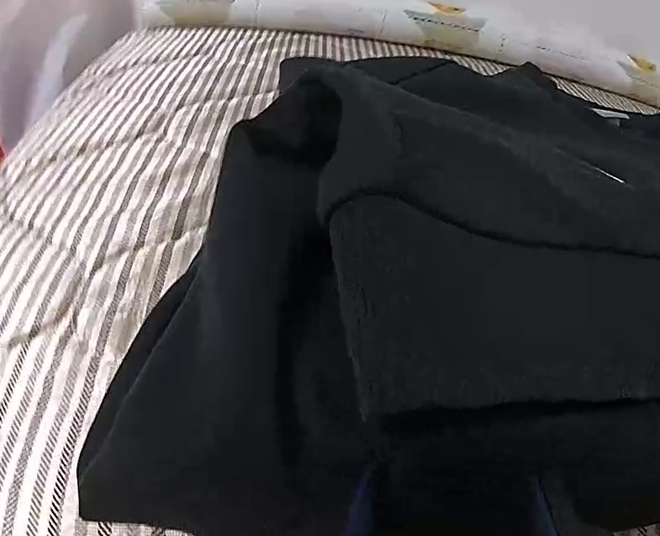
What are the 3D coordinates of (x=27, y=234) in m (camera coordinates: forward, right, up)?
(0.210, -0.142, 0.020)

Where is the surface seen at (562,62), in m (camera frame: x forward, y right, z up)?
(0.468, 0.225, 0.222)

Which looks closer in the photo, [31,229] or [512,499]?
[512,499]

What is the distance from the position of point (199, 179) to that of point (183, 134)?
0.175ft

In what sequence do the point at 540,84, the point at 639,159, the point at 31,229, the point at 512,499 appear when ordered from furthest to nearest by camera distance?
the point at 540,84, the point at 639,159, the point at 31,229, the point at 512,499

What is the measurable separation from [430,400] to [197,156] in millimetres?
206

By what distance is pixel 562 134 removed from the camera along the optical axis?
31.6cm

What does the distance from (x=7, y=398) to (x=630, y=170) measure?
13.57 inches

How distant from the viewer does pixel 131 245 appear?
0.681 ft

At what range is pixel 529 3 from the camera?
468 mm

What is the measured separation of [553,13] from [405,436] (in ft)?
1.73

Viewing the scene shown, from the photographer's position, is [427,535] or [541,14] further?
[541,14]

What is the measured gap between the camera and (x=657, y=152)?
1.070 ft

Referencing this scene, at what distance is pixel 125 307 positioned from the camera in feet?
0.60

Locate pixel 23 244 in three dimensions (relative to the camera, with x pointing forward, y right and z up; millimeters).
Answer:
(205, -140, 16)

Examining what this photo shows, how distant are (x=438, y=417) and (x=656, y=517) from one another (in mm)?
84

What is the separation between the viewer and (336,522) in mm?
87

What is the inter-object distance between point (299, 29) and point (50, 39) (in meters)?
0.24

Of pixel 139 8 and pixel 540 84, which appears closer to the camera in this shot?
pixel 540 84

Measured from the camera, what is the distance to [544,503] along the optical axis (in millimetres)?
86

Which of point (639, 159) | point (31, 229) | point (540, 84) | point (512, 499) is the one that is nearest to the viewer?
point (512, 499)

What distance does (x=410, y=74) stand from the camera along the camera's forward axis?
1.064 ft

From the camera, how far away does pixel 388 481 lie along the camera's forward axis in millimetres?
106
